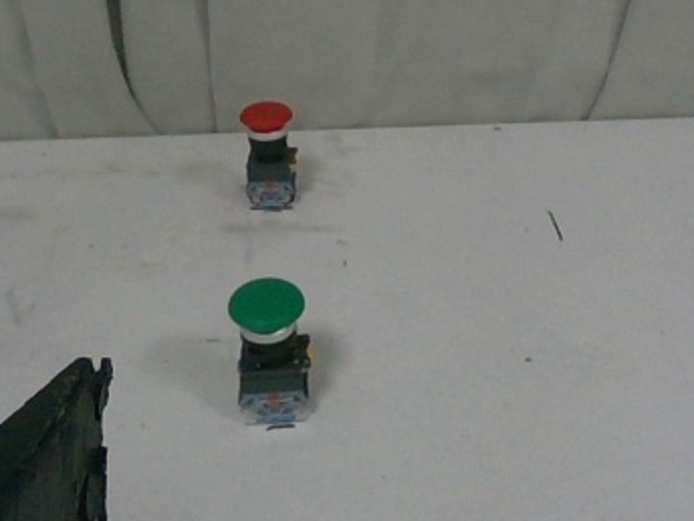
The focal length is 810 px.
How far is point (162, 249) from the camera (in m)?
0.572
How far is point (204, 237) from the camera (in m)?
0.586
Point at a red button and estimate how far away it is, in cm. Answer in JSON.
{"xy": [267, 116], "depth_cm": 58.5}
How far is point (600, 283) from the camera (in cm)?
53.0
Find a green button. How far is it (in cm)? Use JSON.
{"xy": [267, 303], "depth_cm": 40.2}
